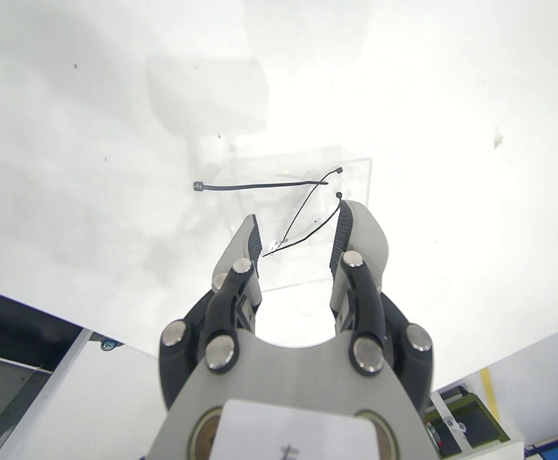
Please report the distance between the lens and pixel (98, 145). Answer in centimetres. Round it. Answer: 13 centimetres
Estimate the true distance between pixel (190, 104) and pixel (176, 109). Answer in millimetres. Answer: 9 millimetres
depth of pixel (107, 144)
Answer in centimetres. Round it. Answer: 13 centimetres
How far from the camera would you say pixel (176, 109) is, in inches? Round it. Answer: 5 inches
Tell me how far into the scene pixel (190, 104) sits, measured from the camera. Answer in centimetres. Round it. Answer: 12 centimetres
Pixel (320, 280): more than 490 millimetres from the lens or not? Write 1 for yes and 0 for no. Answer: 0
